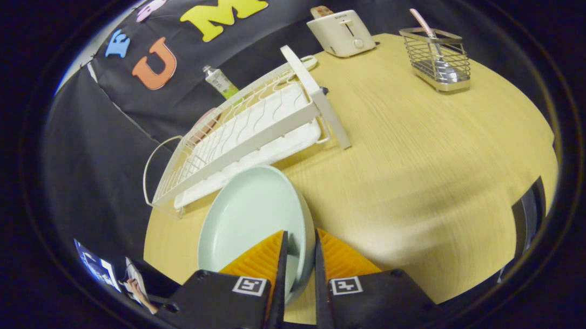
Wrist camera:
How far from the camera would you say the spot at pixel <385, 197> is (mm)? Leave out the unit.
141
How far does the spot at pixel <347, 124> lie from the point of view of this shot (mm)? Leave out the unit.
233
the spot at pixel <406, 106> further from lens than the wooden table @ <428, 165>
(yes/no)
yes
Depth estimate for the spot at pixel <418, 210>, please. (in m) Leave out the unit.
0.114
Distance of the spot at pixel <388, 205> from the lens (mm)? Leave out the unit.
134
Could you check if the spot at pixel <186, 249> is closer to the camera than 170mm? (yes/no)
no
